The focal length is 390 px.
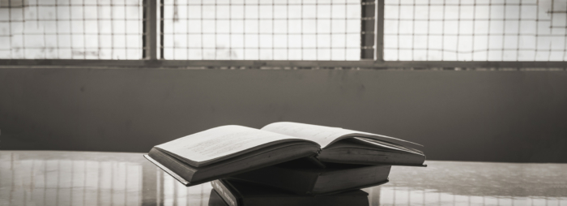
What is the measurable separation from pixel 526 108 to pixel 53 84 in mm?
2670

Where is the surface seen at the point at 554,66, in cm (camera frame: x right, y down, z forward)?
(151, -20, 220)

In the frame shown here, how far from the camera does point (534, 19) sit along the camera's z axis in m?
2.25

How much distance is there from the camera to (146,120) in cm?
229

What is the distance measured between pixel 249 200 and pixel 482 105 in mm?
2010

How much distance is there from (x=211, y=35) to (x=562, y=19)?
2022 millimetres

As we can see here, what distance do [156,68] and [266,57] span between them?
2.12 feet

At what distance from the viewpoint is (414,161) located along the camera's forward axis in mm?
572

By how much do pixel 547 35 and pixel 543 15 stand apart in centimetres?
11

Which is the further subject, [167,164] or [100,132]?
[100,132]

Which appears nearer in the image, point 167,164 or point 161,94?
point 167,164

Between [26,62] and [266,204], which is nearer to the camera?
[266,204]

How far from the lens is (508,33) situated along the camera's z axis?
227 cm

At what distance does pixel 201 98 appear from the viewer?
88.5 inches

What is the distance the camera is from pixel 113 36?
2.46 metres

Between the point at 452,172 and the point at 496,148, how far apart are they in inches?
60.9

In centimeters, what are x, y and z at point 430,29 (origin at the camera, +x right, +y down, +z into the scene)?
(86, -43, 230)

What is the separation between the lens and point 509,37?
2271mm

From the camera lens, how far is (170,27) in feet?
7.99

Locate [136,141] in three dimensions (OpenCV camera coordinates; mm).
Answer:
(-856, 224, 2295)

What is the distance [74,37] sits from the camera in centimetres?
247
